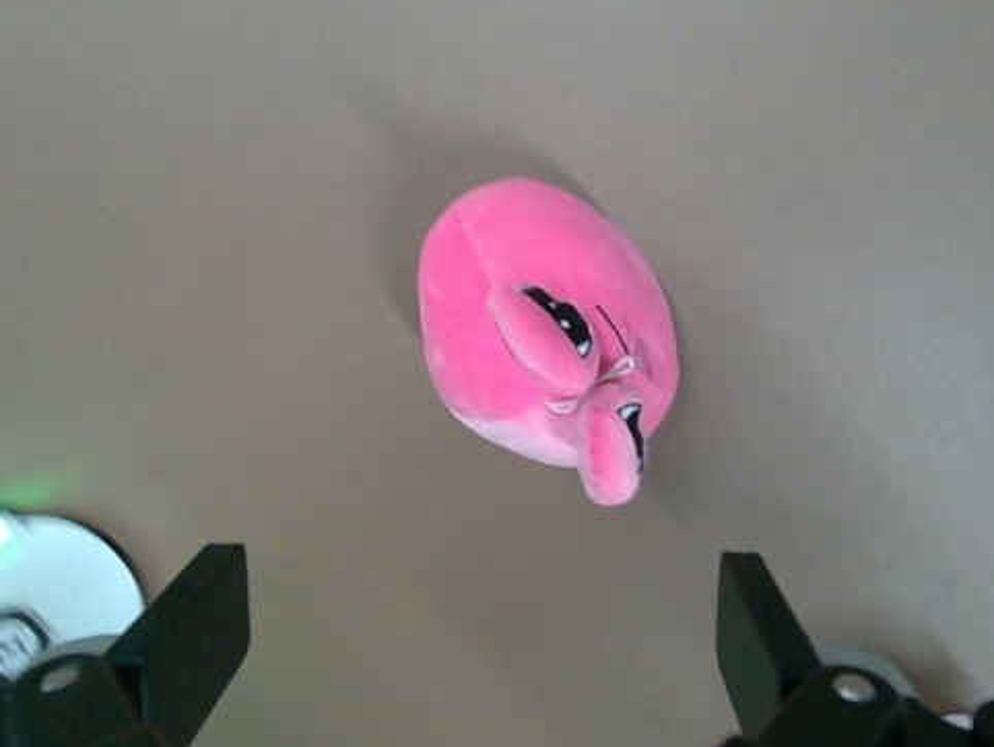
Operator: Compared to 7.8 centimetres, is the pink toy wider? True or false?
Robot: True
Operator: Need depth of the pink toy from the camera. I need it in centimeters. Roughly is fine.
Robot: Approx. 37 centimetres
